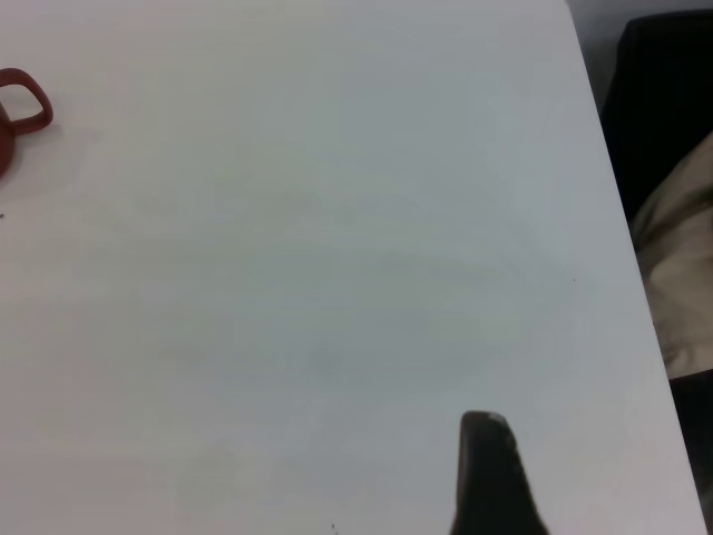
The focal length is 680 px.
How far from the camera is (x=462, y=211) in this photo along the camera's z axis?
0.551 meters

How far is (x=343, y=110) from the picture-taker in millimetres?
597

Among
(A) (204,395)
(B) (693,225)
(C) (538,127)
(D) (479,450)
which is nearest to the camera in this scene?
(D) (479,450)

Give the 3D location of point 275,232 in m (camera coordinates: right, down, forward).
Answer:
(-0.058, -0.032, 0.527)

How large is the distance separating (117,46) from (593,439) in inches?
20.24

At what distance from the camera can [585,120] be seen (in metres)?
0.613

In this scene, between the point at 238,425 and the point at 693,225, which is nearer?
the point at 238,425

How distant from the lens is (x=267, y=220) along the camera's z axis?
0.532m

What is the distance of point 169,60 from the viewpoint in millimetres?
613

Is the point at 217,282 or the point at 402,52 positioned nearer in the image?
the point at 217,282

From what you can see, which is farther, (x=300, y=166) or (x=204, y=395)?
(x=300, y=166)

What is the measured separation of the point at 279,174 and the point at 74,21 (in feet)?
0.843

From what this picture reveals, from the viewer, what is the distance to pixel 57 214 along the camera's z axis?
1.709 ft

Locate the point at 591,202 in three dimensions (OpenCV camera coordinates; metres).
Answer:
(0.200, -0.059, 0.566)

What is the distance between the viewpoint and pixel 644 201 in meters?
0.821

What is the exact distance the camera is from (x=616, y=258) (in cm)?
53.8

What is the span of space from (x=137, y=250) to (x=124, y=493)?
178mm

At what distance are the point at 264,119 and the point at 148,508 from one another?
327 millimetres

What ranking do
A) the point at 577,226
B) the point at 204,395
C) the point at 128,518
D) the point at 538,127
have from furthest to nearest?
the point at 538,127 > the point at 577,226 > the point at 204,395 > the point at 128,518

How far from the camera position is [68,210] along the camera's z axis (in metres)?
0.524

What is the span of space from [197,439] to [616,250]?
1.148 feet

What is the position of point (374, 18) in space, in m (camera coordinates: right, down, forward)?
(0.024, -0.248, 0.663)

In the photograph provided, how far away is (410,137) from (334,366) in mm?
225
